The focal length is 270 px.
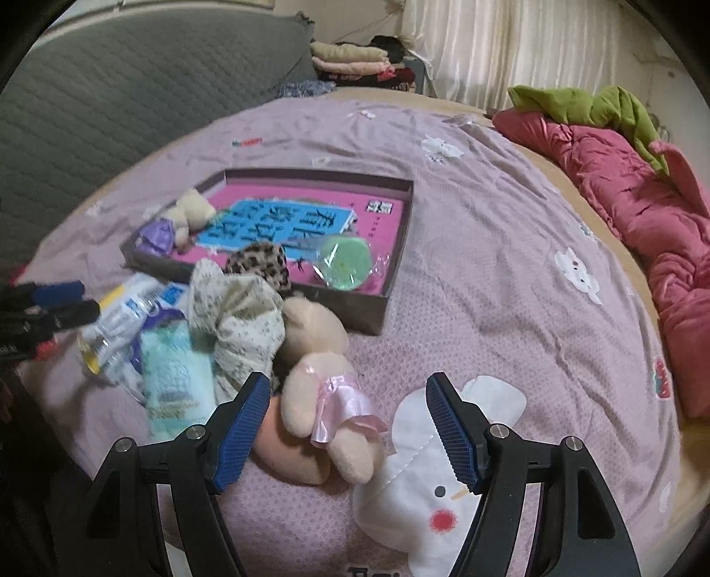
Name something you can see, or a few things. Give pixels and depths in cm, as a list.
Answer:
- floral cloth doll (240, 319): 13.5 cm
- pink ribbon (329, 395): 12.5 cm

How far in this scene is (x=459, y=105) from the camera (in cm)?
111.0

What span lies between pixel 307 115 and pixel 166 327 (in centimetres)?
71.8

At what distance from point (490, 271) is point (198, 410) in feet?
0.900

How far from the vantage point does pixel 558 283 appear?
0.245 m

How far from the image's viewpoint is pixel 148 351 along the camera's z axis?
12.8 cm

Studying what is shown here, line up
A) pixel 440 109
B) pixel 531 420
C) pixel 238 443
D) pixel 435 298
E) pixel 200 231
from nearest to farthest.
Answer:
pixel 238 443 → pixel 531 420 → pixel 435 298 → pixel 200 231 → pixel 440 109

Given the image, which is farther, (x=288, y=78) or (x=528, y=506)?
(x=288, y=78)

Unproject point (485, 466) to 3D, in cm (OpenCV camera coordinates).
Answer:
(3.8, 4.6, 6.1)

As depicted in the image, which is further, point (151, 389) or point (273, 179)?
point (273, 179)

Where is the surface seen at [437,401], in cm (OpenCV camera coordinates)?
(3.4, 3.7, 9.7)

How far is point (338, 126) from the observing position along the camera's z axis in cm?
55.8

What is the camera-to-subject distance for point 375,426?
118 millimetres

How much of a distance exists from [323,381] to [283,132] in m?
0.615

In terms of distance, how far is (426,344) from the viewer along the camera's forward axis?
184mm

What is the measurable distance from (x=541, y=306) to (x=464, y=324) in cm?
9.4

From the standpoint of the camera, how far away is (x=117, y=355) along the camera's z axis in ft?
0.534

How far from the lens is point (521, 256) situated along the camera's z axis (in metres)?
0.268
